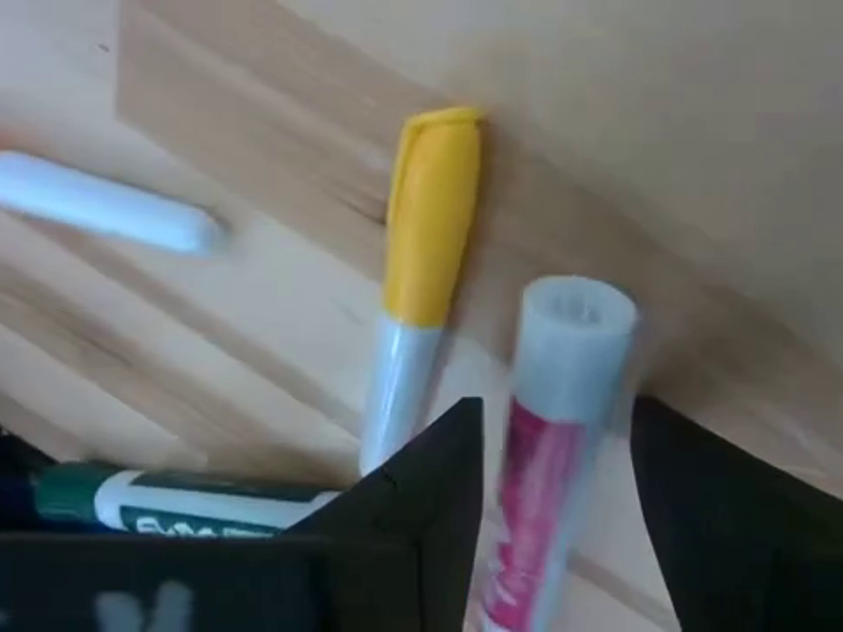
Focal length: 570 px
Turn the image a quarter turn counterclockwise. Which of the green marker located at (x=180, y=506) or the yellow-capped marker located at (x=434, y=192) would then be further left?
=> the yellow-capped marker
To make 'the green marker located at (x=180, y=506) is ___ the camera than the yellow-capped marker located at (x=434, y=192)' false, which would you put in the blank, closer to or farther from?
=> closer to
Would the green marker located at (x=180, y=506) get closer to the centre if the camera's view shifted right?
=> no
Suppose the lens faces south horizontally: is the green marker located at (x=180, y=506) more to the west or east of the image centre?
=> east
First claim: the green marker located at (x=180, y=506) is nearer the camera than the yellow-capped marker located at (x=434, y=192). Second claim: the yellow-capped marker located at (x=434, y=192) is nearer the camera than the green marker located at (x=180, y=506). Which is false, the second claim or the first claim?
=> the first claim
